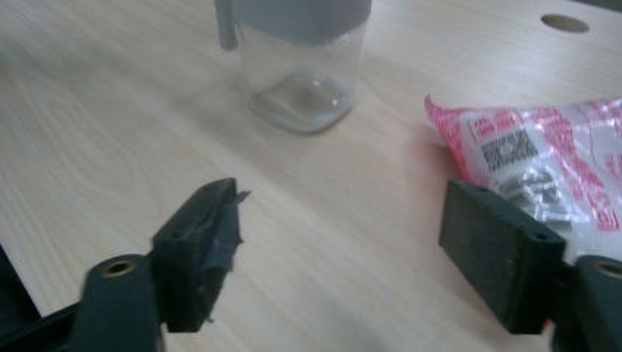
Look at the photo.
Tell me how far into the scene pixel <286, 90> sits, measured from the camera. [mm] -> approx. 208 mm
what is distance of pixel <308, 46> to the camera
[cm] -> approx. 18 cm
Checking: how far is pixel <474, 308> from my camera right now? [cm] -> approx. 15 cm
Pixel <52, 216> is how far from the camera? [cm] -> approx. 18 cm
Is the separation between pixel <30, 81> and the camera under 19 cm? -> no
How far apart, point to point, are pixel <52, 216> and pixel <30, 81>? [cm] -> approx. 17 cm
